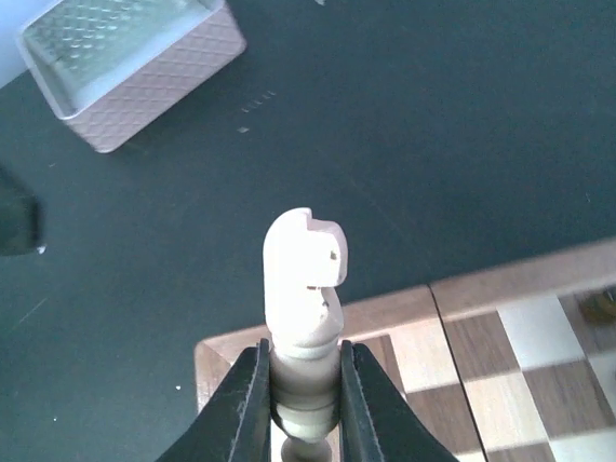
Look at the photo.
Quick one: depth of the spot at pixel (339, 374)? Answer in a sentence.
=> The distance between the lens and the spot at pixel (339, 374) is 8.2 cm.
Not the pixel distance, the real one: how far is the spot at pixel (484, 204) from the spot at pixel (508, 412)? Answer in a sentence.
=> The Euclidean distance from the spot at pixel (484, 204) to the spot at pixel (508, 412) measures 12.6 cm.
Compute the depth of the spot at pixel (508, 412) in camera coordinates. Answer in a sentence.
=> In camera coordinates, the spot at pixel (508, 412) has a depth of 20.3 cm.
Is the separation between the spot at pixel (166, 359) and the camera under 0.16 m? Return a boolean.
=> False
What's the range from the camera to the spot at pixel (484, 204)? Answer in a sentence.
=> Looking through the camera, the spot at pixel (484, 204) is about 27.3 cm away.
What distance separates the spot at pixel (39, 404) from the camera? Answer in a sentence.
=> The distance from the camera to the spot at pixel (39, 404) is 29.2 cm.
